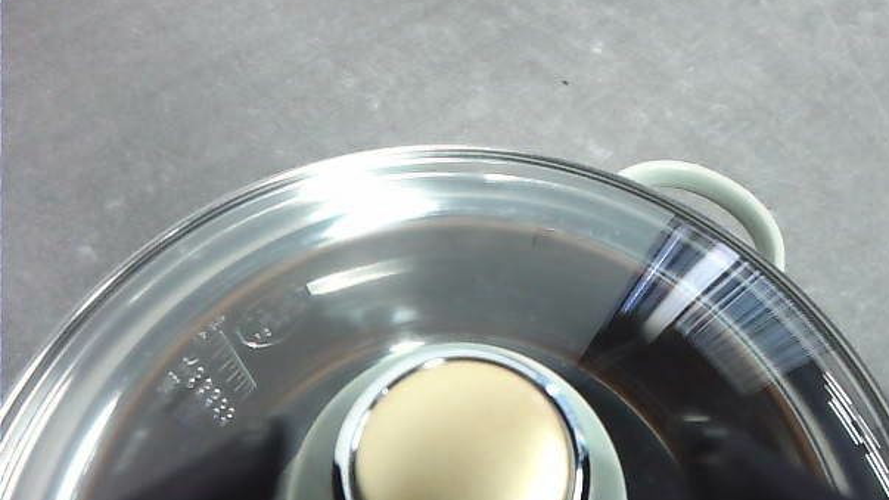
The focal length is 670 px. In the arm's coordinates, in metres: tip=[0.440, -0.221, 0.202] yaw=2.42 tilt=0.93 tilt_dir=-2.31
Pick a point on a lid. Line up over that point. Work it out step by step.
Lid: pixel (351, 261)
Where the gripper would land: (482, 434)
Offset right in the picture ≈ -0.043 m
Offset up in the picture ≈ 0.082 m
Picture right, in the arm's axes = (cos(yaw), sin(yaw)) = (cos(2.42), sin(2.42)) = (-0.751, 0.661)
Picture up, in the arm's axes = (-sin(yaw), cos(yaw)) = (-0.661, -0.751)
Move = offset right × picture right + offset up × picture up = -0.043 × (-0.751, 0.661) + 0.082 × (-0.661, -0.751) = (-0.022, -0.090) m
Target = tip + move = (0.440, -0.221) + (-0.022, -0.090) = (0.418, -0.311) m
Distance to move = √((-0.022)² + (-0.090)²) = 0.093 m
Already lined up (within 0.02 m)? 0.093 ≥ 0.02, so no
